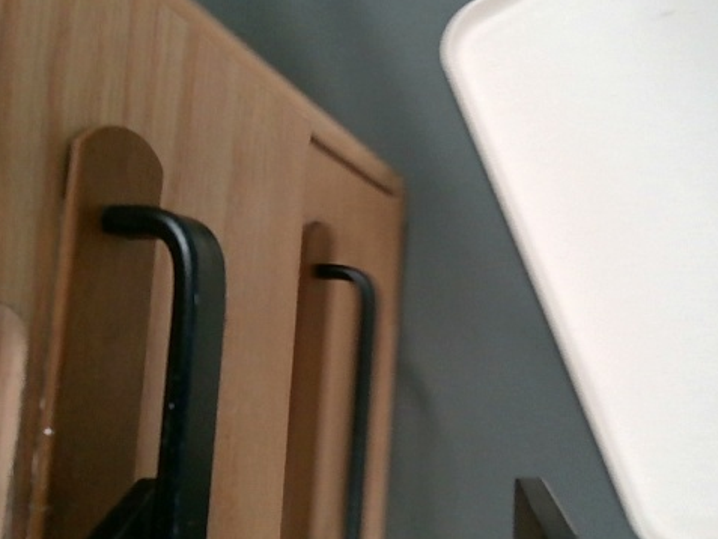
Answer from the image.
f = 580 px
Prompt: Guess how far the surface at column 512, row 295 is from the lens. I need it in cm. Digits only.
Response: 37.5

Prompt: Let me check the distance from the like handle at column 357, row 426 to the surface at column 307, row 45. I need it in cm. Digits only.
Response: 31.2

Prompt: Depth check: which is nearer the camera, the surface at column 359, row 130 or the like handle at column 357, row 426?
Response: like handle at column 357, row 426

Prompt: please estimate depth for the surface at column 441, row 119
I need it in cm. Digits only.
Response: 41.0

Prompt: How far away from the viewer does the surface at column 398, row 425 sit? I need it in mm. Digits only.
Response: 392

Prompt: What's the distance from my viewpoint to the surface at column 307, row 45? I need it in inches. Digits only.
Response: 18.2

